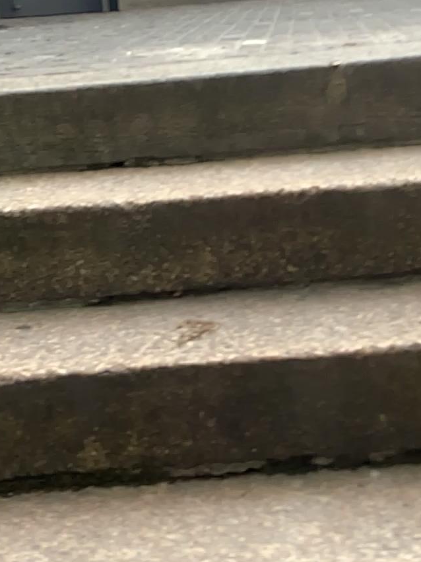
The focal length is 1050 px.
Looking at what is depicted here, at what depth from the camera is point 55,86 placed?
76.9 inches

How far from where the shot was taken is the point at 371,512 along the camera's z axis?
1351 mm

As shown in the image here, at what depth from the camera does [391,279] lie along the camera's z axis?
1.72 m

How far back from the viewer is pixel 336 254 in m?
1.70

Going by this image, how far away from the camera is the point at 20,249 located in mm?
1728

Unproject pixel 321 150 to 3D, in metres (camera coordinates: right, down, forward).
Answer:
(0.21, -0.24, 1.93)

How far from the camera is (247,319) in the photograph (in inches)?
62.7

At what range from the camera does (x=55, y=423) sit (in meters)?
1.48

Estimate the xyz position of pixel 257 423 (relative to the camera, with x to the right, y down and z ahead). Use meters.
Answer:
(0.07, 0.20, 1.47)

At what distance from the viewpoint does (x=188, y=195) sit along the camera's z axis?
1.71 m

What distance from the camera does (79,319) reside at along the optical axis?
166cm

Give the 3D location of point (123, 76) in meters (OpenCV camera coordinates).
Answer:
(-0.16, -0.39, 1.98)
